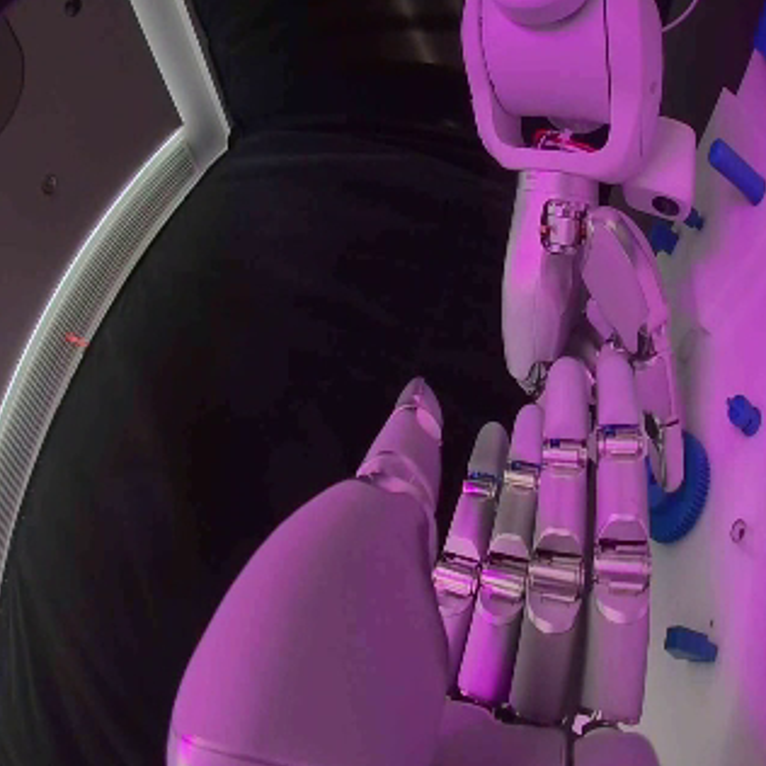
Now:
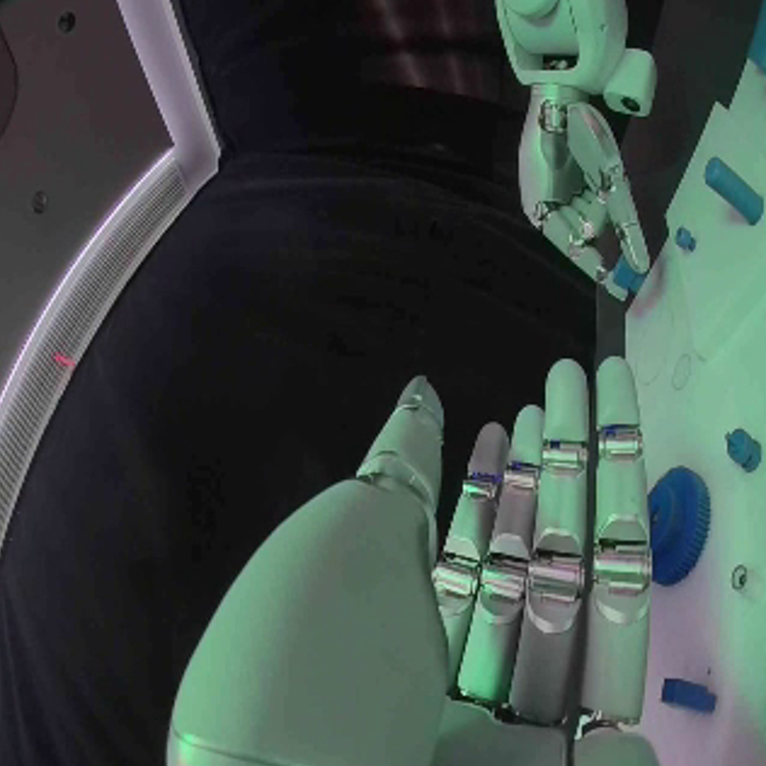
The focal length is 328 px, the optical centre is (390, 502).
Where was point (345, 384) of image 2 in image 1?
[356, 358]
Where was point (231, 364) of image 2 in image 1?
[243, 340]
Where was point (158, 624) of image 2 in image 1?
[171, 595]
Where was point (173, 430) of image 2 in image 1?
[185, 405]
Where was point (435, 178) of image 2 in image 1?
[445, 155]
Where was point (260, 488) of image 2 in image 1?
[273, 460]
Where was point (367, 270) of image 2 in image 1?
[377, 246]
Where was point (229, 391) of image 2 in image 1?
[241, 366]
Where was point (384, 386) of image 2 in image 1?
[391, 364]
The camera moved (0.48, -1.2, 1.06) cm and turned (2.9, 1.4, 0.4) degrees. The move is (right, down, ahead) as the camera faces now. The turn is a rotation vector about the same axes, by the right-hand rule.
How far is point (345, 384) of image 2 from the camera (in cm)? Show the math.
Match in image 1: (356, 358)
Lens distortion: too large to triangulate
Depth by eye ≈ 69.9 cm
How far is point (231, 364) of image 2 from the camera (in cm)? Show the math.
Match in image 1: (243, 340)
Lens distortion: too large to triangulate
Depth by eye ≈ 74.3 cm
